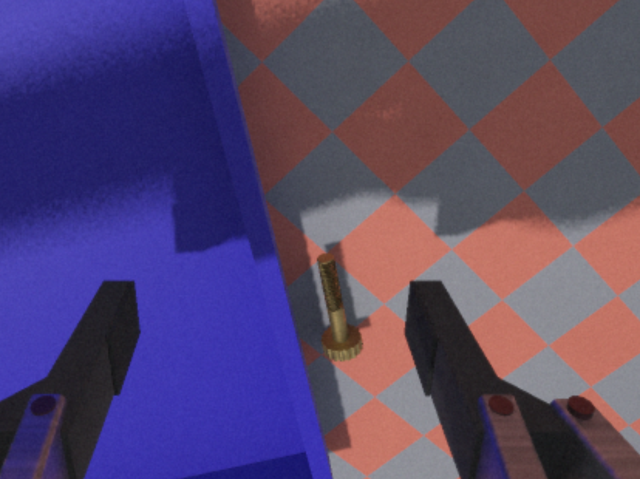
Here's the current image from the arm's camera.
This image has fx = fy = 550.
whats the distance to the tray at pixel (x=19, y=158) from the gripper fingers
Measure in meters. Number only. 0.088
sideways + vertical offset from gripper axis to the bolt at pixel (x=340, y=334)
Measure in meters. 0.024 to the right; 0.034 down
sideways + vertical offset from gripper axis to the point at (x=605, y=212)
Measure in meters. 0.115 to the right; 0.006 up
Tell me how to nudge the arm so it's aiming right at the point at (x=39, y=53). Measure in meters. 0.066 to the left; 0.063 up
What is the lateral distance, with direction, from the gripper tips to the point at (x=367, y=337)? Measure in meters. 0.035 to the right
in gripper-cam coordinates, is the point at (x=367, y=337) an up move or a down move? down
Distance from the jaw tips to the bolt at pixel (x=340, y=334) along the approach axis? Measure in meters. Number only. 0.030
